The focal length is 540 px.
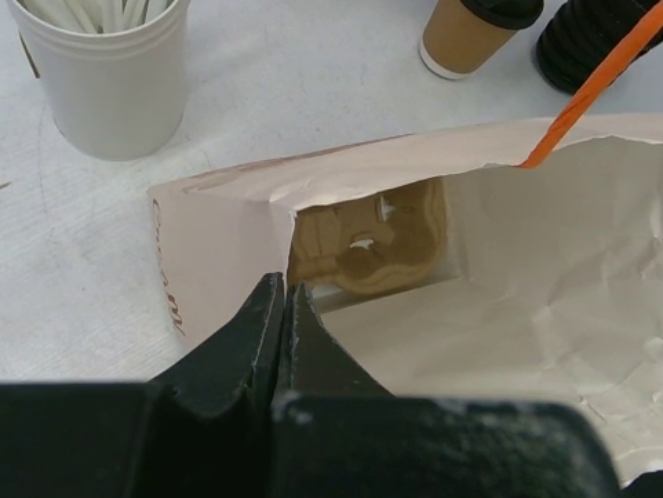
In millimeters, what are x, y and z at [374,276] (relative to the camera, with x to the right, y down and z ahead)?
(30, 20, 396)

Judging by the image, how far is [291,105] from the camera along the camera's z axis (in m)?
0.48

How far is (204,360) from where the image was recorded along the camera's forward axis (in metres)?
0.09

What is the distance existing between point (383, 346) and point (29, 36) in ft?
0.97

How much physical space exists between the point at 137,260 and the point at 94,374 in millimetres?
88

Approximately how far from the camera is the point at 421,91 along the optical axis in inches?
20.71

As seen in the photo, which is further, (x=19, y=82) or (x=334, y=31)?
(x=334, y=31)

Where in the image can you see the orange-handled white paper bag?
(528, 264)

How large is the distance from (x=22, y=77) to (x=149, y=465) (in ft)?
1.59

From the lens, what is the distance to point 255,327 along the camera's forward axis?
10.5 centimetres

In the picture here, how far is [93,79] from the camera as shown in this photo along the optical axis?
323 millimetres

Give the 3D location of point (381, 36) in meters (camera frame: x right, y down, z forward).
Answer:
(0.049, -0.211, 0.534)

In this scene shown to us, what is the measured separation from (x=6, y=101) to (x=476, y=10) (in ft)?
1.28

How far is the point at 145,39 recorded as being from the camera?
1.005ft

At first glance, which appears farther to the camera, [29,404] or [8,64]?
[8,64]

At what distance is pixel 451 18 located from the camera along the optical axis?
464mm

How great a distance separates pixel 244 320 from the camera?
109 millimetres

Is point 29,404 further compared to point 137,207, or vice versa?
point 137,207
